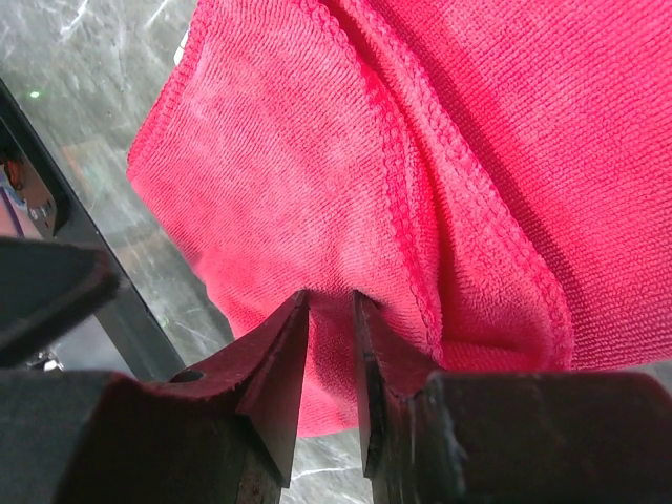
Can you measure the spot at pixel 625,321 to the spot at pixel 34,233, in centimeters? 48.5 cm
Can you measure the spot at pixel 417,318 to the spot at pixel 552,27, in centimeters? 8.1 cm
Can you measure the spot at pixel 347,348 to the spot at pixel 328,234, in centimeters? 4.4 cm
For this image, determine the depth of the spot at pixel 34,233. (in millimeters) 404 mm
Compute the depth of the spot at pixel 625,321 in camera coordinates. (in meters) 0.097 m
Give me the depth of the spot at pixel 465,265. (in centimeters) 11.3 cm
